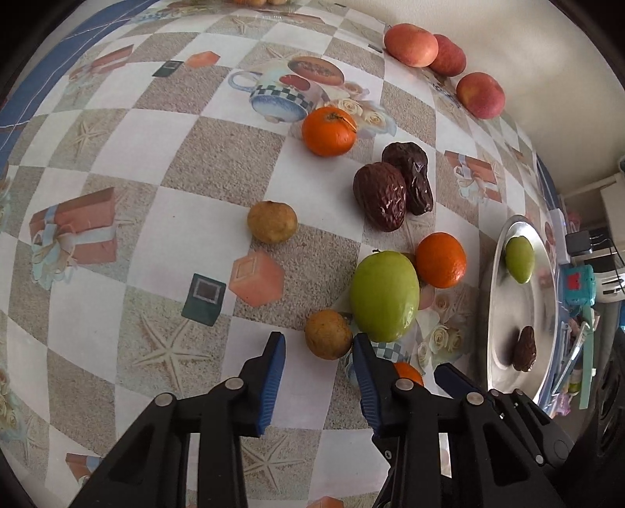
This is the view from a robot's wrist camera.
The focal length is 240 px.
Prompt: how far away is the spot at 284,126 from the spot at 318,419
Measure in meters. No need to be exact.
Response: 0.20 m

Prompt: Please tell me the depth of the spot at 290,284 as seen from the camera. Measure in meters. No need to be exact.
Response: 0.14 m

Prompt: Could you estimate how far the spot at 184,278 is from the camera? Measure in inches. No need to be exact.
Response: 5 in

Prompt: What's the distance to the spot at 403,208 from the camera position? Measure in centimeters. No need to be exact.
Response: 14 cm

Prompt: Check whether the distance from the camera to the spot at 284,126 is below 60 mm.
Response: no

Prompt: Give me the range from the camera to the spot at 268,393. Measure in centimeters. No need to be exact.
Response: 7 cm

